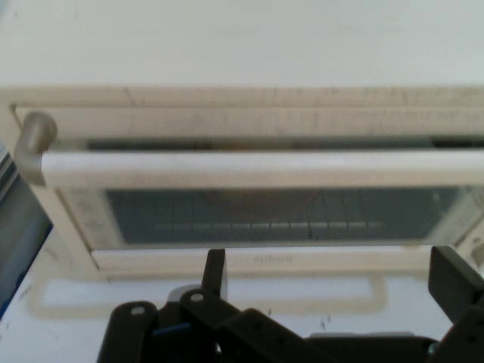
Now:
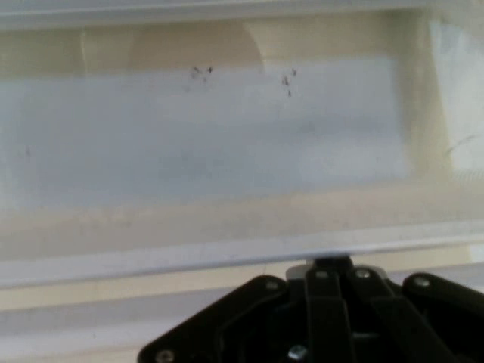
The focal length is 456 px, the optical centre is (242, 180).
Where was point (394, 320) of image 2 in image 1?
on the gripper
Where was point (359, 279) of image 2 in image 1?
on the gripper
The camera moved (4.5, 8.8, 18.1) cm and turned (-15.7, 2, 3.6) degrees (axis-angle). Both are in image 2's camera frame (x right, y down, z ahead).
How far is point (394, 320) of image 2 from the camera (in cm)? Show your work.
In image 1: it moves with the camera, so can't triangulate
Depth ~ 10.7 cm
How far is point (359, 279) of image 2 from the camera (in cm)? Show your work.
In image 1: it moves with the camera, so can't triangulate
Depth ~ 13.4 cm
